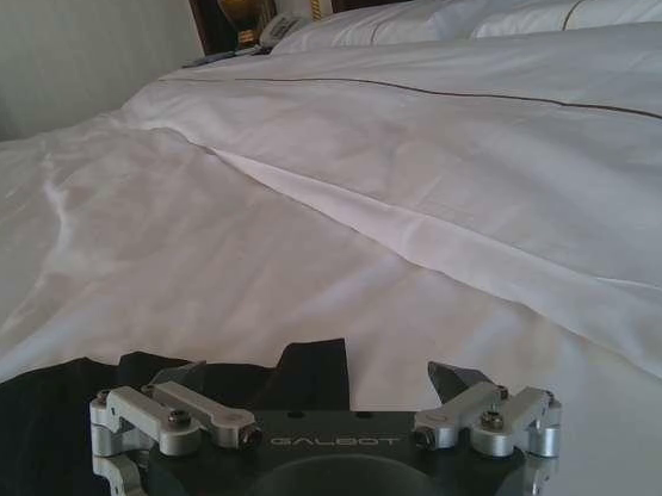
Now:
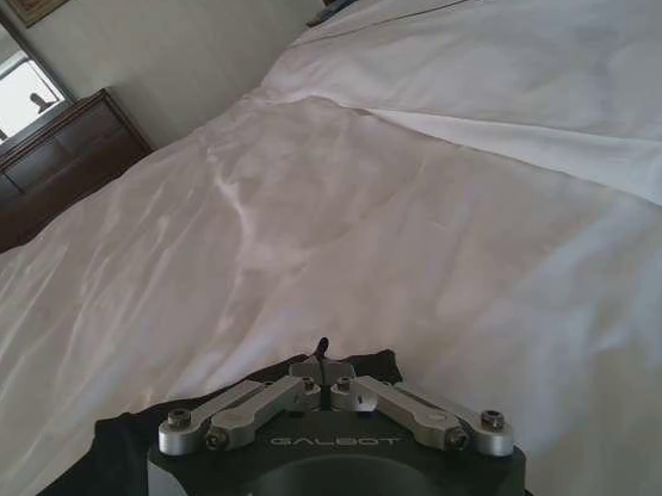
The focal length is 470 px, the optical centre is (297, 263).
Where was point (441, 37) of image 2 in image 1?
[286, 102]
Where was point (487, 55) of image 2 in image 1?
[316, 125]
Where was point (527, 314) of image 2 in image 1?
[296, 334]
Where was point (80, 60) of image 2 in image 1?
out of view
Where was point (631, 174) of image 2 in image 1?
[394, 235]
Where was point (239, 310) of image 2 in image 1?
[31, 312]
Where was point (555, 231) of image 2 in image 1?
[333, 272]
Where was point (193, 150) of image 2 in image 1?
[29, 152]
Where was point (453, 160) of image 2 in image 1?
[272, 204]
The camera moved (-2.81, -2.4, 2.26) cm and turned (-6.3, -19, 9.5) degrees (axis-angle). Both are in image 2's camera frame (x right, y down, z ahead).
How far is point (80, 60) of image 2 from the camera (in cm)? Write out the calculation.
Match in image 1: out of view, so can't triangulate
Depth by eye ≈ 295.4 cm
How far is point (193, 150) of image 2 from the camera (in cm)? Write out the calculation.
Match in image 1: (29, 152)
Lens distortion: small
With the camera's turn undone = (29, 152) rotated by (6.3, 19, -9.5) degrees = (187, 143)
Disparity in y = 143 − 150 = -7 px, too small to triangulate
Depth by eye ≈ 119.8 cm
